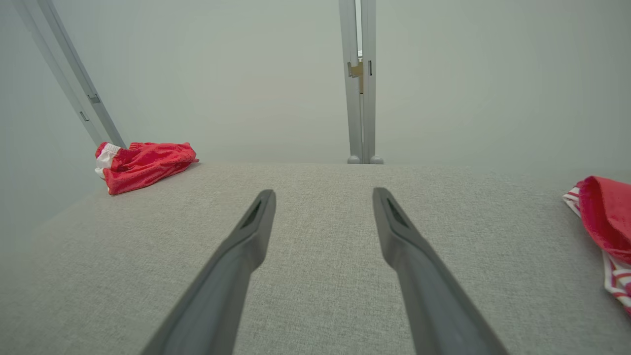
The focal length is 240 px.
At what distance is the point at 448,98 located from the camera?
0.592m

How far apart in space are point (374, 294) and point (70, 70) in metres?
1.234

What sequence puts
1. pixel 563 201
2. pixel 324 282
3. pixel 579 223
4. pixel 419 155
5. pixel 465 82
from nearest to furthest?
pixel 324 282 → pixel 579 223 → pixel 563 201 → pixel 465 82 → pixel 419 155

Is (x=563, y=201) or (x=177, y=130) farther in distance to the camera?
(x=177, y=130)

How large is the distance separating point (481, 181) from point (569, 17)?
435 millimetres

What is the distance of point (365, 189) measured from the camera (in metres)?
0.353

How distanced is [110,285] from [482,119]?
0.768 meters

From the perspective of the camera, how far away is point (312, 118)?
723 millimetres

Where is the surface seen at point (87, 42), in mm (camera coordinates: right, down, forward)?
(-800, -470, 816)

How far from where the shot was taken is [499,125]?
58.7 centimetres

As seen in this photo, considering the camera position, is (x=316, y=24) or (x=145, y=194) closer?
(x=145, y=194)

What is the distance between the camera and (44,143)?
2.478ft

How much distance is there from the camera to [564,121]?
54.1 cm

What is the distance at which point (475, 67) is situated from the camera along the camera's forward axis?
0.543 metres

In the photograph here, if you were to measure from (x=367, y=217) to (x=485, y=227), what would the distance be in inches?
4.98

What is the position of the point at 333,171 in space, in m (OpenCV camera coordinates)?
(0.032, -0.008, 0.426)

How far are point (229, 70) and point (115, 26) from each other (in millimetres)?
430

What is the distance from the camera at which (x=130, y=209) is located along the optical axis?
394mm

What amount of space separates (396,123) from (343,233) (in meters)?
0.475

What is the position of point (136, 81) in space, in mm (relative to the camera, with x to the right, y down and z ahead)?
(-631, -336, 843)

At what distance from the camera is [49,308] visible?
24.8cm

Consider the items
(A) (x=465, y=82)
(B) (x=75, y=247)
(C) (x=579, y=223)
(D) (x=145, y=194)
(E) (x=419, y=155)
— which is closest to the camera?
(C) (x=579, y=223)

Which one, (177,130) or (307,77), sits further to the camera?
(177,130)
